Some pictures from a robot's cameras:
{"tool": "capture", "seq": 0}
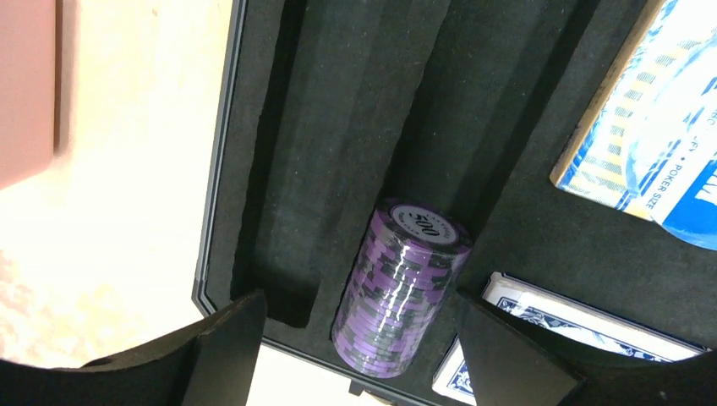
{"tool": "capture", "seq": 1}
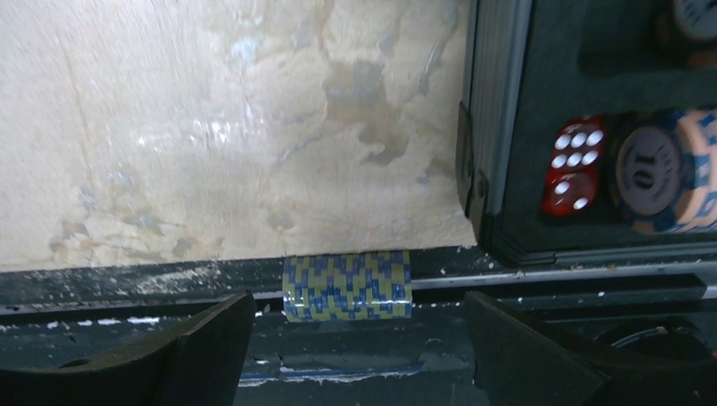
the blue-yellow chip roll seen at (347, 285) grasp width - 35 millimetres.
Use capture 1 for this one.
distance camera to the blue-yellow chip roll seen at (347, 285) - 190 millimetres.
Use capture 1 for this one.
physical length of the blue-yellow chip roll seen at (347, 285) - 66 millimetres.
